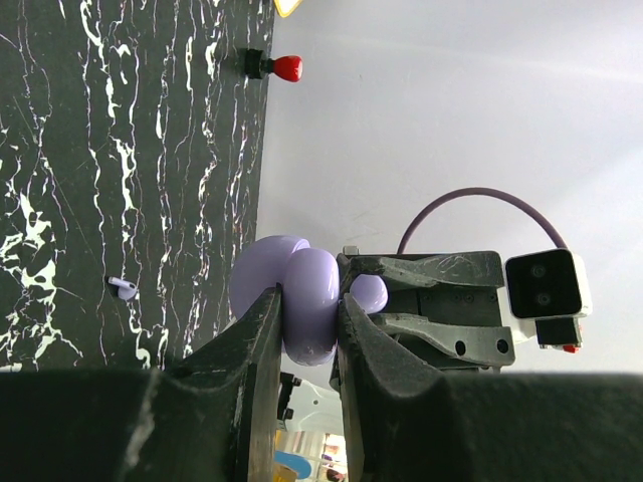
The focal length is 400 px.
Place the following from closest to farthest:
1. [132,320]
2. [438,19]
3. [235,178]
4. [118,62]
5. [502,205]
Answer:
[118,62]
[132,320]
[235,178]
[438,19]
[502,205]

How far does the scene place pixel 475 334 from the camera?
21.6cm

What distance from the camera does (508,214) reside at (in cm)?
70.1

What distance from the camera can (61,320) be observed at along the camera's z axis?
291mm

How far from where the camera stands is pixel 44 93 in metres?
0.242

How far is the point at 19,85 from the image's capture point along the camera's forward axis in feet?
0.740

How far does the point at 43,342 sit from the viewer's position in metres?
0.277

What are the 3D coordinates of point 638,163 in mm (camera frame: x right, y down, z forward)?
(534, -133, 640)

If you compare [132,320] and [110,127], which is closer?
[110,127]

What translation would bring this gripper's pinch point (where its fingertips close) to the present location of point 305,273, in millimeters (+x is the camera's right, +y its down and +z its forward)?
(-1, -9, -16)

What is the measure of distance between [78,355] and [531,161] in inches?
27.79

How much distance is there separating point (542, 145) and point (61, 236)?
0.703m

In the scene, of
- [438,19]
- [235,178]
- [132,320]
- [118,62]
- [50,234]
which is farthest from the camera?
[438,19]

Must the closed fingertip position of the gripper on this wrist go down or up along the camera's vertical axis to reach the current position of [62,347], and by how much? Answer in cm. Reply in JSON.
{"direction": "down", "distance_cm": 6.1}

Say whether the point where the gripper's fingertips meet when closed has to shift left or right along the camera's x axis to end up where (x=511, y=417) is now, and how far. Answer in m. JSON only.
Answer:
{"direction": "right", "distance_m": 0.018}

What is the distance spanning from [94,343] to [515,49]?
2.365ft

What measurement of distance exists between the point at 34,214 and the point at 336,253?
0.579 meters

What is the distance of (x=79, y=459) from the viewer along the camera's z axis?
2.9 cm

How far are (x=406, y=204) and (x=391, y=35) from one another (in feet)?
0.955

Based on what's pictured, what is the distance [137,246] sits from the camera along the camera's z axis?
0.373m

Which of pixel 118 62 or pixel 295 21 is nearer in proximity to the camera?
pixel 118 62

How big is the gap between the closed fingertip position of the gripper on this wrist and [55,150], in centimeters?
21.8

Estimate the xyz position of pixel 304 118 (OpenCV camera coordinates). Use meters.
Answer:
(-0.017, -0.228, 0.719)

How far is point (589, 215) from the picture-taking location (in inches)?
26.52

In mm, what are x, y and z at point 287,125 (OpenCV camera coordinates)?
(-48, -219, 726)

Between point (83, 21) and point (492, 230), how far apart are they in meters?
0.671

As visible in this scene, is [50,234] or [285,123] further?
[285,123]
